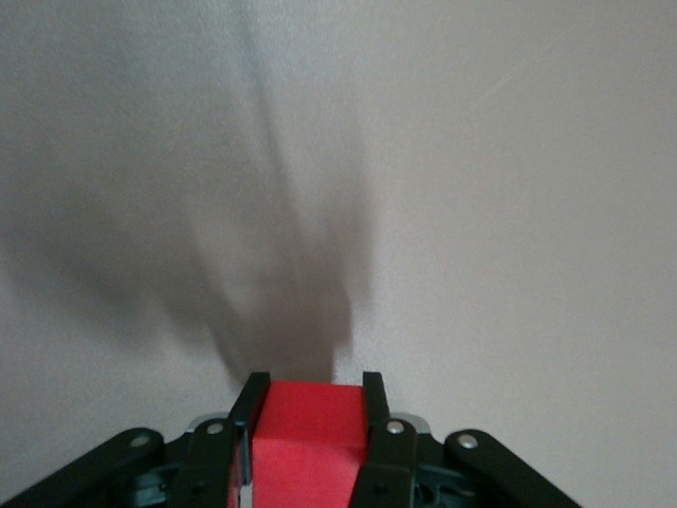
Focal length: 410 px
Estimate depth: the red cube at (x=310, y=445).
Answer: Looks like 0.12 m.
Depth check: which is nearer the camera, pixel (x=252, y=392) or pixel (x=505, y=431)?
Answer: Pixel (x=252, y=392), it seems.
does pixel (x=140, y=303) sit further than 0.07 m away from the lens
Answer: yes
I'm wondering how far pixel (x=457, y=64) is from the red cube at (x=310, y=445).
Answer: Straight line: 0.15 m.
